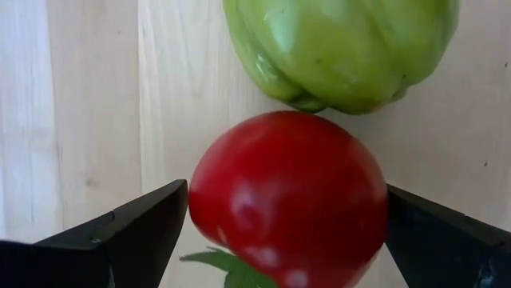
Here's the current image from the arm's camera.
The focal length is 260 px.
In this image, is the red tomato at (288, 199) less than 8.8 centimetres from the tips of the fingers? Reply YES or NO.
YES
